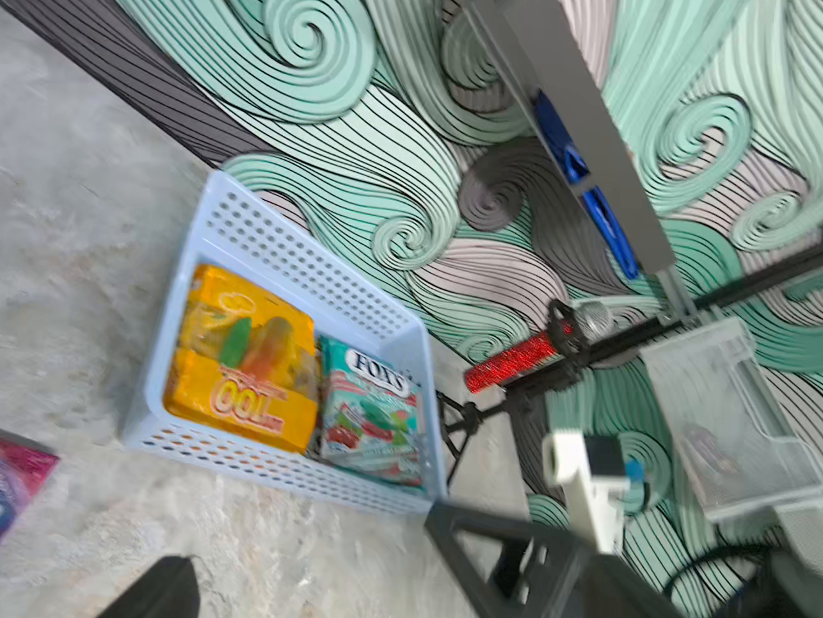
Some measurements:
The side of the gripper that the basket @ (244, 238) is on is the left.
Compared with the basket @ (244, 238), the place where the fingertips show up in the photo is lower.
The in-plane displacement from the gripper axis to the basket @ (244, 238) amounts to 16.2 centimetres to the left and 4.3 centimetres down.
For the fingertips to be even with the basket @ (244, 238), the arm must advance 41.4 centimetres.
